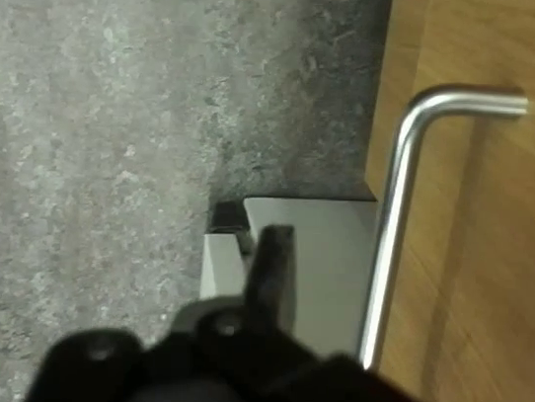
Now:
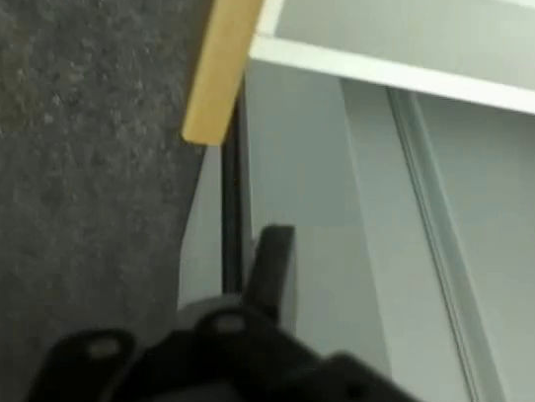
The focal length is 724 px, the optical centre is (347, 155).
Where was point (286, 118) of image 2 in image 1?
out of view
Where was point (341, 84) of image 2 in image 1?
out of view
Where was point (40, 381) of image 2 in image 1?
on the gripper
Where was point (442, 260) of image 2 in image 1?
out of view
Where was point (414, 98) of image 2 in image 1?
out of view
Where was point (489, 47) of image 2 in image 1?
out of view
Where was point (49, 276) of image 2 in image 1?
out of view
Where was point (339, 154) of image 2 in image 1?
out of view
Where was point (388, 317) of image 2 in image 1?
out of view
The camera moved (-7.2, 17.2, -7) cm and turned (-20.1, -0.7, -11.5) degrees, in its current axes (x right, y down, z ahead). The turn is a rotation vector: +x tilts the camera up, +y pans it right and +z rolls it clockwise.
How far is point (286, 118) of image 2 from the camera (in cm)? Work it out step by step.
In image 1: out of view, so can't triangulate
Depth ≈ 68.3 cm
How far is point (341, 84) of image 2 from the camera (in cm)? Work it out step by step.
In image 1: out of view, so can't triangulate
Depth ≈ 54.3 cm
